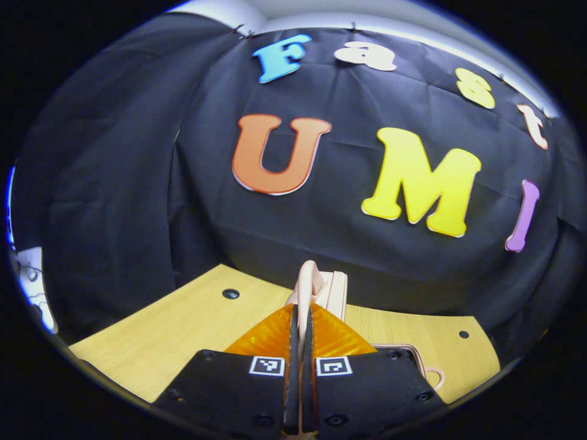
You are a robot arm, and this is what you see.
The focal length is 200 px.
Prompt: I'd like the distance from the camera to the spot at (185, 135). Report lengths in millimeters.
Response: 584 mm

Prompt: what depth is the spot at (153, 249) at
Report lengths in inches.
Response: 22.8 in

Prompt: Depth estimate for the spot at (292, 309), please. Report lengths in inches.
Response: 5.0 in

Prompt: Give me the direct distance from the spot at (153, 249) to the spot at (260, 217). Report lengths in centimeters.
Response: 44.2 cm

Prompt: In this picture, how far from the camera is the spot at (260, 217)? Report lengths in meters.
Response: 0.596 m

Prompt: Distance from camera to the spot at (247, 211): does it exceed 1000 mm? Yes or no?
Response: no

